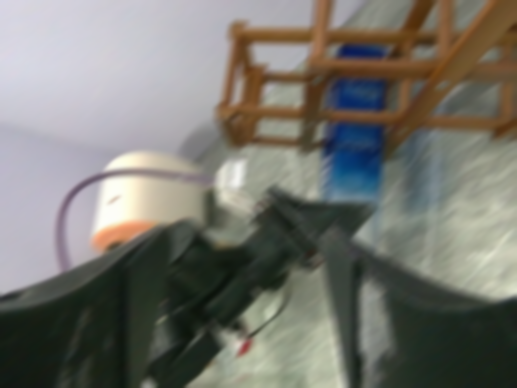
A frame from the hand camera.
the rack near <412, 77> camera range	296 millimetres.
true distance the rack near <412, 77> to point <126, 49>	566 millimetres.
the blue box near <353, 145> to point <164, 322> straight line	292 millimetres.
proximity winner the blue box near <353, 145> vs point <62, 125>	The blue box near <353, 145>.
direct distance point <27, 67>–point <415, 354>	853 millimetres.
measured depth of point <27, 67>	698 millimetres.
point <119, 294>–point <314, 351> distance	491 millimetres.
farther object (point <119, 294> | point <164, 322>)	Point <164, 322>.
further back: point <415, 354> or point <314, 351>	Point <314, 351>.
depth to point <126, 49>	669 millimetres.
